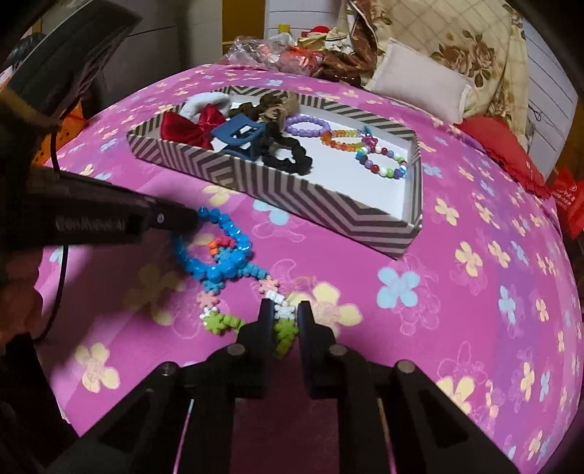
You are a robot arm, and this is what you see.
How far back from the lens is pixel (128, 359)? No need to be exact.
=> about 102 millimetres
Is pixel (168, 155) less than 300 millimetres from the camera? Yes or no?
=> yes
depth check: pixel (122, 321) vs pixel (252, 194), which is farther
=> pixel (252, 194)
